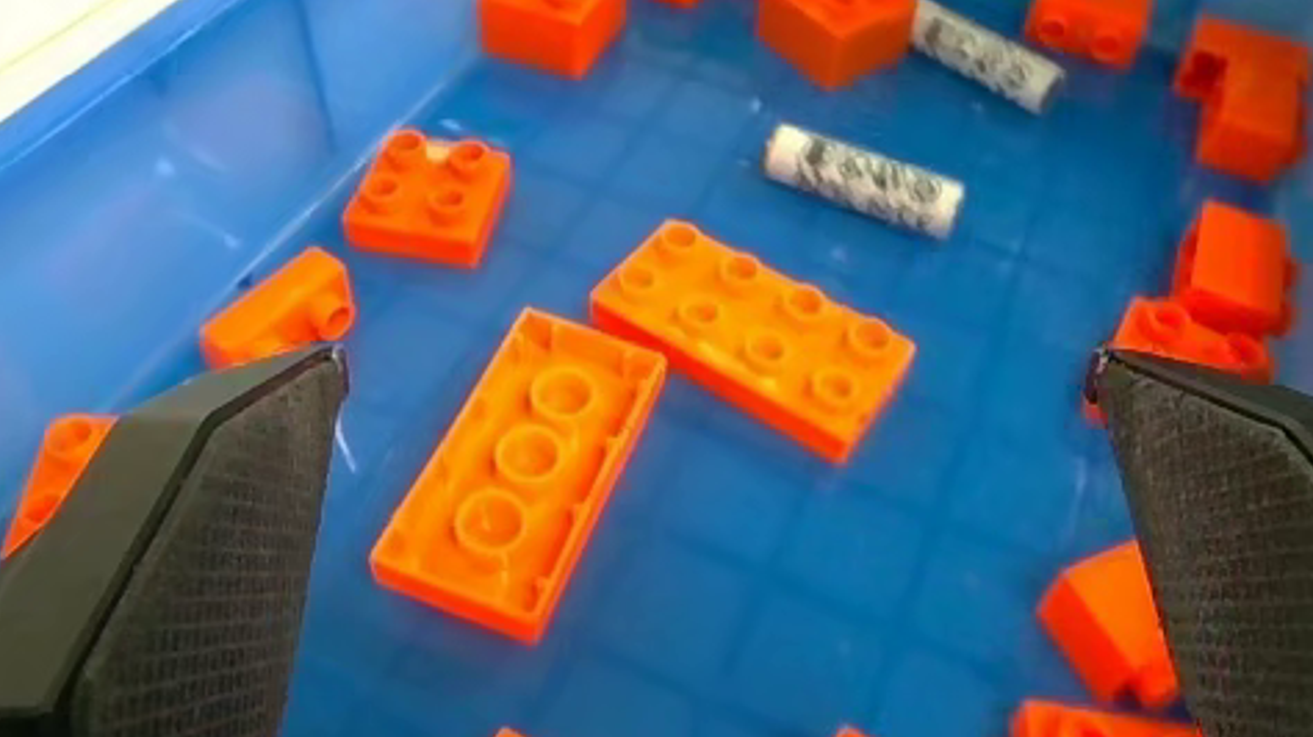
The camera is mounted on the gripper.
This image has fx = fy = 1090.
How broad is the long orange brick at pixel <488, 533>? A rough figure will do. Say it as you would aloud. three centimetres
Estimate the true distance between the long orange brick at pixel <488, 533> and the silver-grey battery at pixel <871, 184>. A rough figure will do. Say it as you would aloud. twelve centimetres
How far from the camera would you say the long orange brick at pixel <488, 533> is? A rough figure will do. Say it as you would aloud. nineteen centimetres
